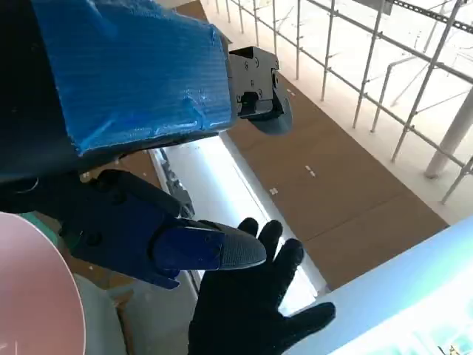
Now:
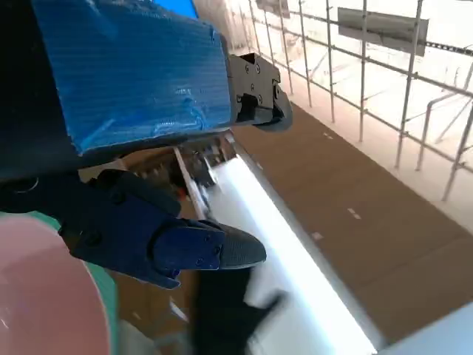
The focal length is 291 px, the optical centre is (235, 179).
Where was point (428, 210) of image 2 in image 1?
[377, 169]
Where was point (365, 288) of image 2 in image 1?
[315, 240]
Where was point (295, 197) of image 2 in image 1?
[255, 153]
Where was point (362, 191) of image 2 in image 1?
[319, 149]
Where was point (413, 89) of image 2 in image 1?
[376, 49]
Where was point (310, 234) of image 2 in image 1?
[268, 190]
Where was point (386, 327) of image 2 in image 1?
[330, 274]
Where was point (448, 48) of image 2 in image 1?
[413, 8]
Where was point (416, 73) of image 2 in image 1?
[381, 32]
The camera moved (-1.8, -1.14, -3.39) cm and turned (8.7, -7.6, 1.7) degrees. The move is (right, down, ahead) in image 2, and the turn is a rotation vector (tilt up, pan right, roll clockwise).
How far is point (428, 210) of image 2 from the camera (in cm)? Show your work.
Same point in image 1: (377, 169)
Lens distortion: small
Without the rotation = (377, 169) rotated by (-8.7, 7.6, -1.7) degrees = (430, 209)
Disparity in x = 430 - 428 = 2 px, too small to triangulate
Estimated depth ~ 220.4 cm
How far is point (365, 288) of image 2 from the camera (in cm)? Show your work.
Same point in image 1: (315, 240)
Lens distortion: small
Without the rotation = (315, 240) rotated by (-8.7, 7.6, -1.7) degrees = (366, 289)
Disparity in x = 366 - 365 = 1 px, too small to triangulate
Estimated depth ~ 196.0 cm
